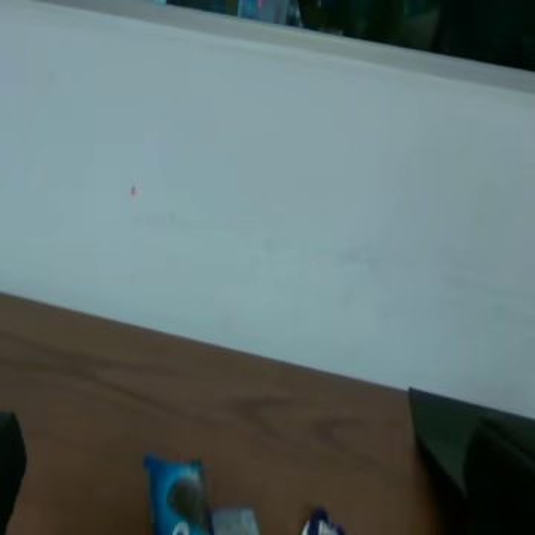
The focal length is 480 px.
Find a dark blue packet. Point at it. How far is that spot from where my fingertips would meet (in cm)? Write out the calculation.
Where the fingertips would meet: at (236, 439), depth ≈ 9.5 cm
Dark blue packet: at (176, 483), depth ≈ 37.9 cm
Ahead = object depth - fingertip depth = 37.9 - 9.5 = 28.4 cm
Right of the fingertips ≈ -5.1 cm
Down from the fingertips ≈ 13.6 cm
Total distance = √(ahead² + right² + down²) = √(28.4² + (-5.1)² + 13.6²) = 31.9 cm
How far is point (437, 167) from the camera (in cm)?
52.6
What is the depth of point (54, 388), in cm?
50.2
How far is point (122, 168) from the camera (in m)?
0.589
